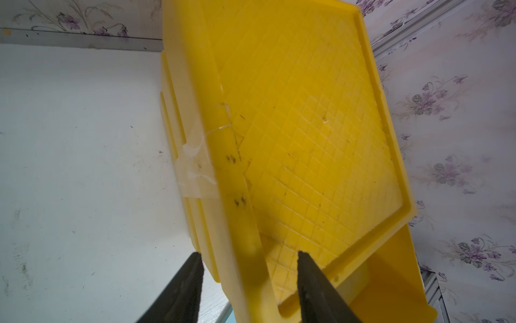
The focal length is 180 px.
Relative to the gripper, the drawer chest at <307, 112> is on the right.
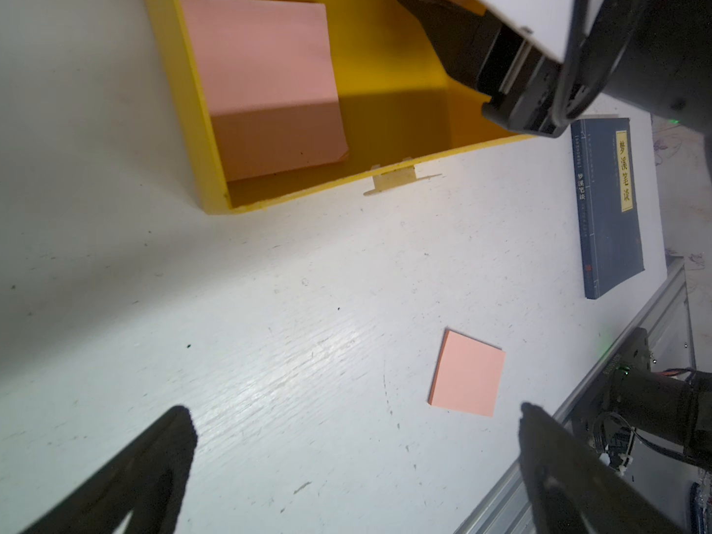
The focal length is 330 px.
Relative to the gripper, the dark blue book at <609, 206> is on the right.
